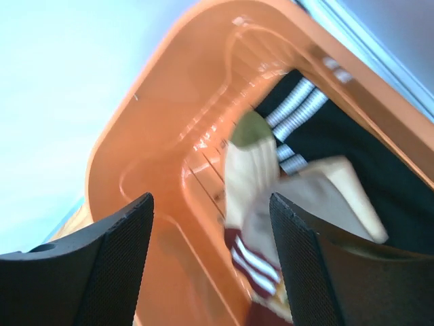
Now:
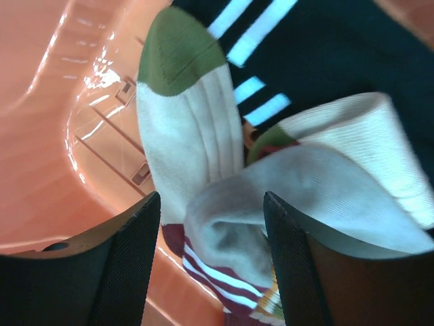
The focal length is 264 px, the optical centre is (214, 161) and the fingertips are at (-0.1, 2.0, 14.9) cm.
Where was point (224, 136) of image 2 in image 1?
[268, 175]
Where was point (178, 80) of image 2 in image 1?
[249, 143]
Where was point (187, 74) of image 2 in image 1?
[254, 141]
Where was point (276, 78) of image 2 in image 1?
[300, 150]
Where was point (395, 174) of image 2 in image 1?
[354, 202]
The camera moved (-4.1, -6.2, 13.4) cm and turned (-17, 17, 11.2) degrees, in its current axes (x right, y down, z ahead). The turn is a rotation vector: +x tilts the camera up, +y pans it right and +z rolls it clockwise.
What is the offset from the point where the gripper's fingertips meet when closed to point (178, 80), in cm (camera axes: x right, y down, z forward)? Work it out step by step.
In image 1: (249, 143)
Lens distortion: small
Corrected for the turn = (249, 143) rotated by (17, -17, -11.2) degrees = (157, 61)
Parallax in x = 157 − 178 = -21 px
Pixels from centre = 157 − 214 = -57 px
Depth = (focal length × move right − pixels from centre × move ahead) ÷ parallax = (264 × (-4.1) − (-57) × 13.4) ÷ (-21) = (-1082.4 − (-763.8)) ÷ (-21) = -318.6 ÷ (-21) = 15.2 cm
Right of the camera = (x − centre x) × depth ÷ focal length = (178 − 214) × 15.2 ÷ 264 = -2.1 cm
Down from the camera = (y − centre y) × depth ÷ focal length = (80 − 161) × 15.2 ÷ 264 = -4.7 cm
From the fingertips = (right, down, depth) − fingertips = (-2.1, -4.7, 15.2) − (-0.1, 2.0, 14.9) = (-2.0, -6.7, 0.3) cm
Is that point where the fingertips would close? no
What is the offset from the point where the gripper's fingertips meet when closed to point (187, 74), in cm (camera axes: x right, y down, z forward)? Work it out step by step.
In image 1: (254, 141)
Lens distortion: small
Corrected for the turn = (254, 141) rotated by (17, -17, -11.2) degrees = (162, 58)
Parallax in x = 162 − 187 = -25 px
Pixels from centre = 162 − 214 = -52 px
Depth = (focal length × move right − pixels from centre × move ahead) ÷ parallax = (264 × (-4.1) − (-52) × 13.4) ÷ (-25) = (-1082.4 − (-696.8)) ÷ (-25) = -385.6 ÷ (-25) = 15.4 cm
Right of the camera = (x − centre x) × depth ÷ focal length = (187 − 214) × 15.4 ÷ 264 = -1.6 cm
Down from the camera = (y − centre y) × depth ÷ focal length = (74 − 161) × 15.4 ÷ 264 = -5.1 cm
From the fingertips = (right, down, depth) − fingertips = (-1.6, -5.1, 15.4) − (-0.1, 2.0, 14.9) = (-1.5, -7.1, 0.5) cm
Is that point where the fingertips would close? no
